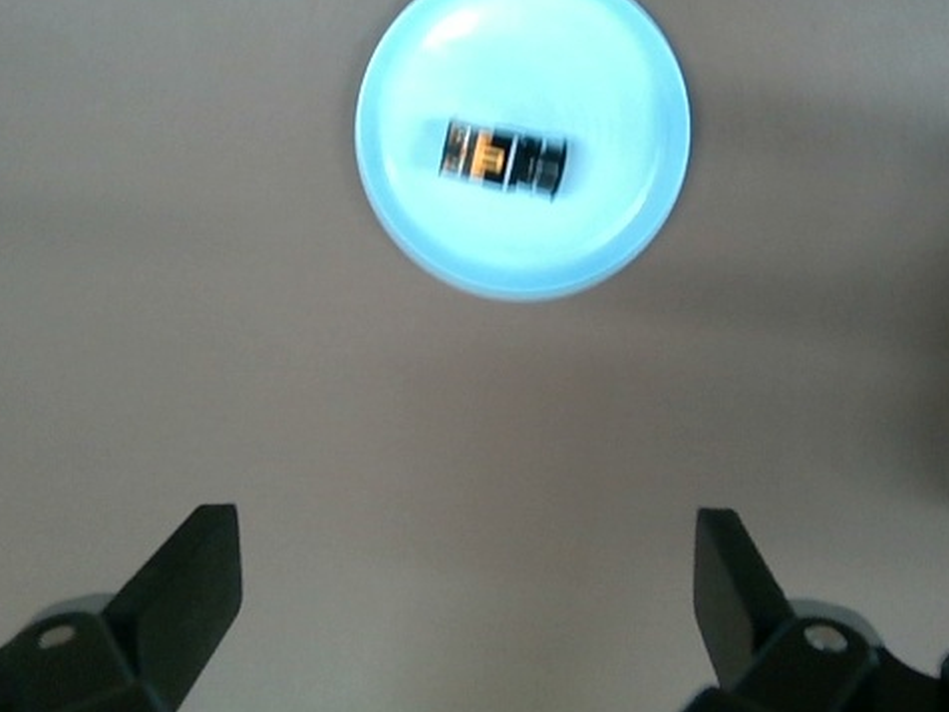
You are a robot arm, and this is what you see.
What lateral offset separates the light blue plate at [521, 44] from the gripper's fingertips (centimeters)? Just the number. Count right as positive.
1.2
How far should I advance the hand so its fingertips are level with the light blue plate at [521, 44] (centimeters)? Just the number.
27.8
